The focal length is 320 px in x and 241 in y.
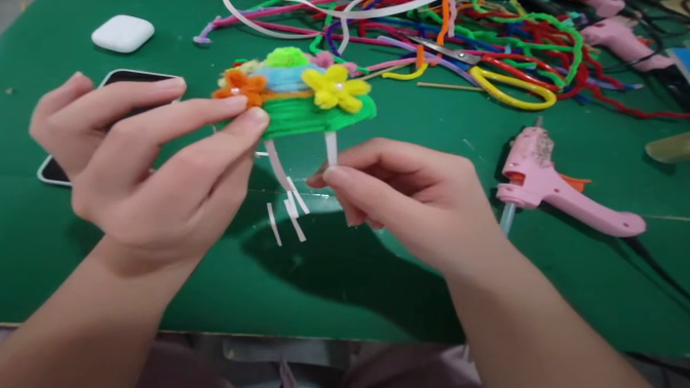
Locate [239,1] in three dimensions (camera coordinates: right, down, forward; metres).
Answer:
(-0.127, -0.310, 0.326)

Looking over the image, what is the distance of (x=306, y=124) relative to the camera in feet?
0.401

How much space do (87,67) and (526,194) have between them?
43.9 cm

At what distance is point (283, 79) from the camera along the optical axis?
0.124 meters

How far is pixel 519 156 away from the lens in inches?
12.43

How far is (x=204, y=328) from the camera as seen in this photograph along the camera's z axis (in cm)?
24.3

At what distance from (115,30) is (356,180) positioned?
0.337 meters

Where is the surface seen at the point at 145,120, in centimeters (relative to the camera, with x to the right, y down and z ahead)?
(-6.5, -3.0, 9.3)

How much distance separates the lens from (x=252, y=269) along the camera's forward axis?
0.258 metres

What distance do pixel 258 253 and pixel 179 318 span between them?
0.074 metres

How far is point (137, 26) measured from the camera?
0.273 m

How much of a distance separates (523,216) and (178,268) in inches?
11.19

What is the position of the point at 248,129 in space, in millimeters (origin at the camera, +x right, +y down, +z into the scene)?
(-36, -31, 114)

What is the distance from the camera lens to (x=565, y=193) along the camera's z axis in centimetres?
31.0

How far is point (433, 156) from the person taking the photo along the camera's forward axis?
0.151m

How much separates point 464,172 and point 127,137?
136mm

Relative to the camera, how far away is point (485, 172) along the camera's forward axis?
0.330 m
